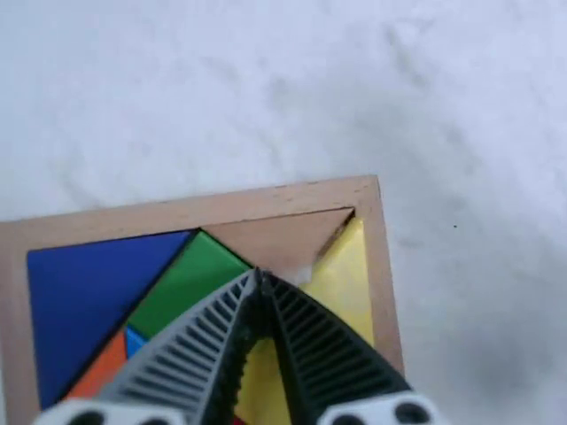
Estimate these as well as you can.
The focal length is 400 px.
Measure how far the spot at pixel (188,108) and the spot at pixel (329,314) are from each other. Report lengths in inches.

3 in.

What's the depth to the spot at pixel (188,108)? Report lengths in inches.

6 in.

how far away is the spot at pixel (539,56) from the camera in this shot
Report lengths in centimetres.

15 cm.

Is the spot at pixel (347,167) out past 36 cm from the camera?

Nope.

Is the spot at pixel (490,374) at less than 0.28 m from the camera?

Yep.

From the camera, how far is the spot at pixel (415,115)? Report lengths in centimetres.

15 cm.

